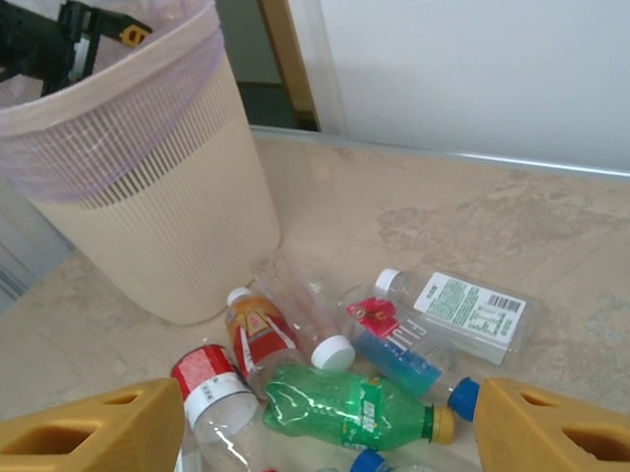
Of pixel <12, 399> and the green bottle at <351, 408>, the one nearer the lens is the green bottle at <351, 408>.
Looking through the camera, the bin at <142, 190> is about 39.3 centimetres away.
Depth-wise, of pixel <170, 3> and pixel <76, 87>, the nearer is pixel <76, 87>.
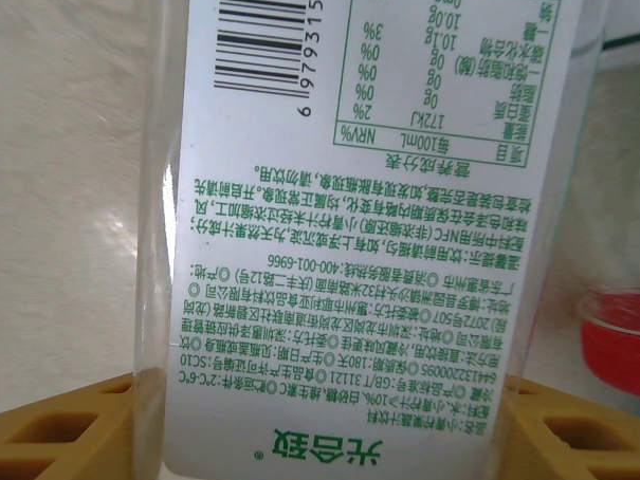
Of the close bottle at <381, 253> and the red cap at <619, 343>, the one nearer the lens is the close bottle.
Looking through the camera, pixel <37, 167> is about 13.2 centimetres away.
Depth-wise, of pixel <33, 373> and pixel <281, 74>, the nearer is pixel <281, 74>.
